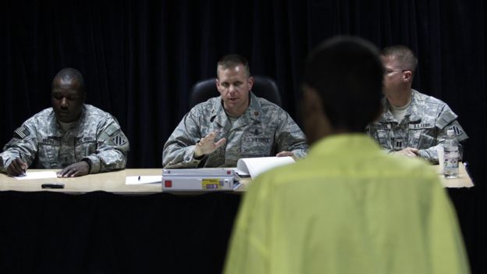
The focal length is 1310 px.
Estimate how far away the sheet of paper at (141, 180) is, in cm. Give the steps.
Edges: (125, 181), (162, 178)
Physical span ≈ 16.9 cm
Span in the image = √((162 - 125)² + (181 - 178)²) = 37 px
Distance = focal length × physical span / span in the image = 1310 × 16.9 / 37 = 598.4 cm
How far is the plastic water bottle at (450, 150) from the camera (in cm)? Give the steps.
Edges: (451, 129), (451, 178)
Physical span ≈ 21.3 cm
Span in the image = 178 - 129 = 49 px
Distance = focal length × physical span / span in the image = 1310 × 21.3 / 49 = 569.4 cm
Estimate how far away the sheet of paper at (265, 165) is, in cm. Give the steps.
Edges: (236, 164), (294, 161)
Physical span ≈ 26.4 cm
Span in the image = √((294 - 236)² + (164 - 161)²) = 58 px
Distance = focal length × physical span / span in the image = 1310 × 26.4 / 58 = 596.3 cm
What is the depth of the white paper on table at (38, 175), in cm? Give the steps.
Edges: (15, 177), (57, 174)
Physical span ≈ 20.4 cm
Span in the image = √((57 - 15)² + (177 - 174)²) = 42 px
Distance = focal length × physical span / span in the image = 1310 × 20.4 / 42 = 636.3 cm
